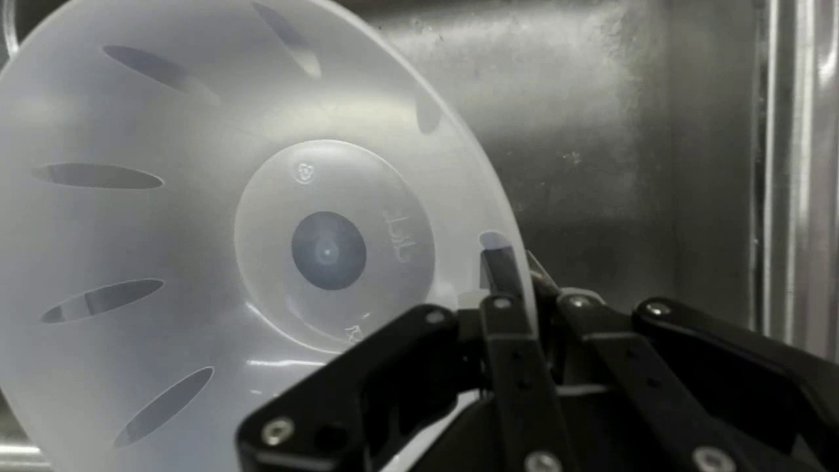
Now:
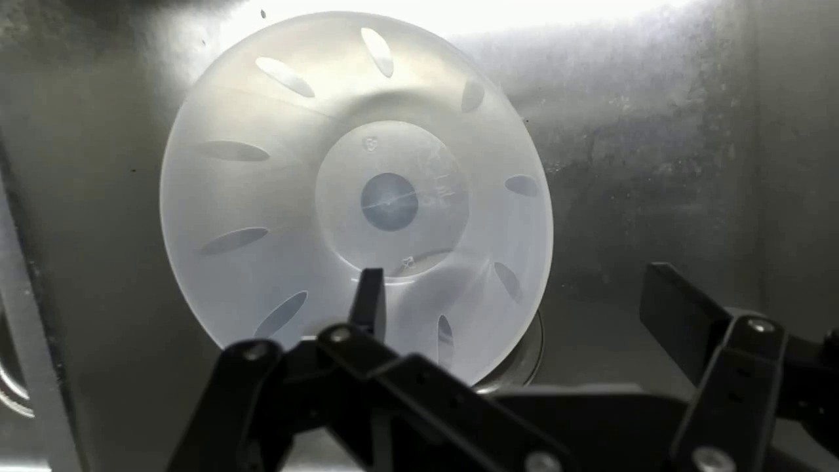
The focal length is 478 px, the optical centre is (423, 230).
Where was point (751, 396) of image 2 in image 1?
on the gripper
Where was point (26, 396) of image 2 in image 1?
hidden
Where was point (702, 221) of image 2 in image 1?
[636, 257]
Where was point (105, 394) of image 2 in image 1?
hidden
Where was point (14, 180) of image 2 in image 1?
hidden
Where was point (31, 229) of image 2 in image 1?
hidden
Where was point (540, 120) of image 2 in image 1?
[506, 169]
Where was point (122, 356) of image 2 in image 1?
hidden
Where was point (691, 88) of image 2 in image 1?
[630, 149]
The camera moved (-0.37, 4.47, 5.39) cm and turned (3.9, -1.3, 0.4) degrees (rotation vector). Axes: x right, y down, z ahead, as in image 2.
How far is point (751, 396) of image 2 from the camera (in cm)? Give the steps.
Match in image 1: it moves with the camera, so can't triangulate
Depth by eye ≈ 8.2 cm
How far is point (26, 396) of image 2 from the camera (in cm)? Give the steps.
Match in image 1: hidden, so can't triangulate
Depth by eye ≈ 33.6 cm
